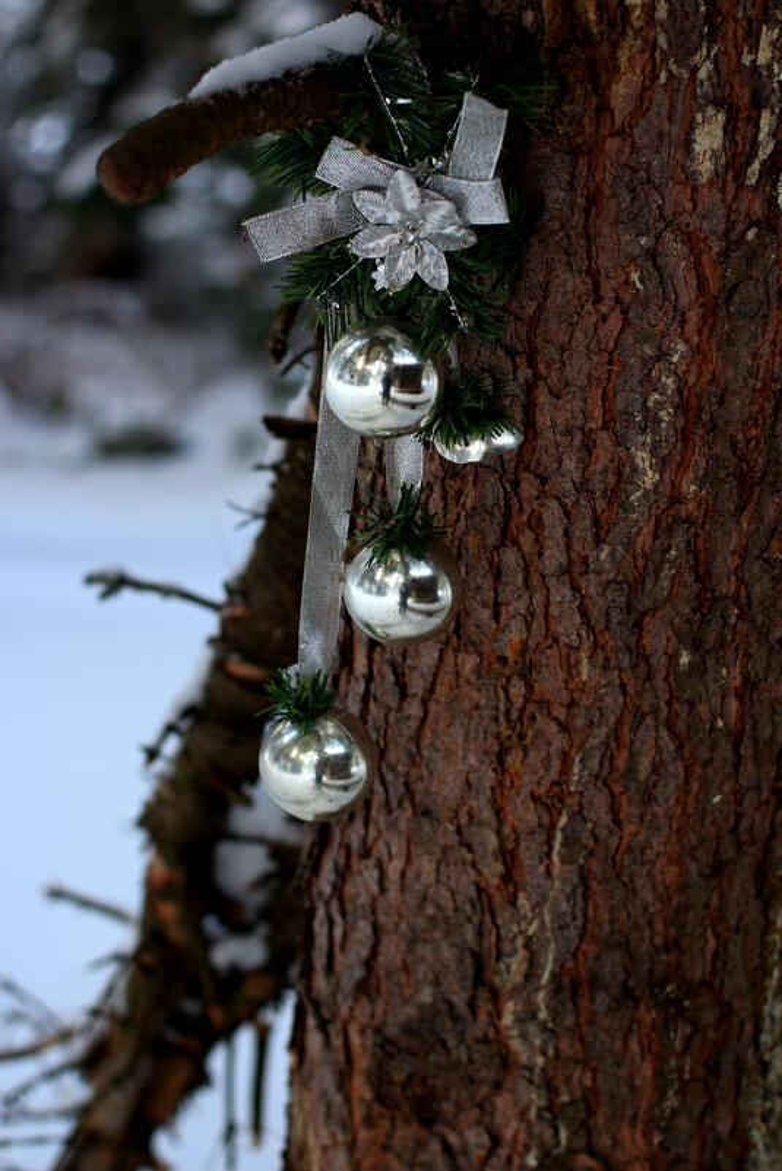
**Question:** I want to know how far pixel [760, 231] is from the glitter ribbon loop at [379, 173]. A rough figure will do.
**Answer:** Approx. 20 centimetres.

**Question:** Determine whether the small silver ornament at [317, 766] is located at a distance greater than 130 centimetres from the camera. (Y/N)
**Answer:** N.

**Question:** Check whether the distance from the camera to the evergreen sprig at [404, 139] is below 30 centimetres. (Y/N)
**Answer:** N.

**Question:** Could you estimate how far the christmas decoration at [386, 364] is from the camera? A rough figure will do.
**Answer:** Approx. 70 centimetres.

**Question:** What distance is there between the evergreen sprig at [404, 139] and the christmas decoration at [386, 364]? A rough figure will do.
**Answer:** Approx. 12 centimetres.

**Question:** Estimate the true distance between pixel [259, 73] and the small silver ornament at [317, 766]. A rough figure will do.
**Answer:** Approx. 35 centimetres.

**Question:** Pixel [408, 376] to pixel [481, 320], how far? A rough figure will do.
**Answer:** Approx. 8 centimetres.

